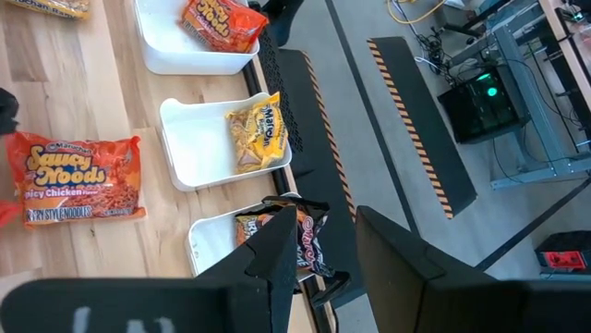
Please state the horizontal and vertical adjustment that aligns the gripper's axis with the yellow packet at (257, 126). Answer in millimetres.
Left: 84 millimetres, then down: 55 millimetres
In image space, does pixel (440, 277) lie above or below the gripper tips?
Below
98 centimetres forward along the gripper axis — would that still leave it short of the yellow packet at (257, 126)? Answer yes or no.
No
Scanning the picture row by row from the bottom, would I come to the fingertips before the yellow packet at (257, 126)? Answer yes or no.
Yes
